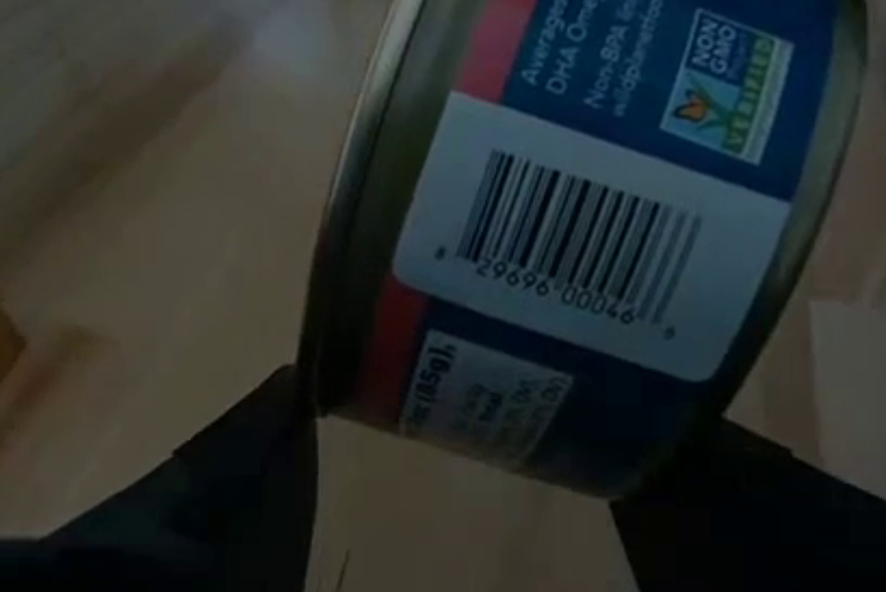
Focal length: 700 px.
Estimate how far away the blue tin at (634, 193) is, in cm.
6.5
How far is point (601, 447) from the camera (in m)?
0.077
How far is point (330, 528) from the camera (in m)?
0.172
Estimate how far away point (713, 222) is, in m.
0.064
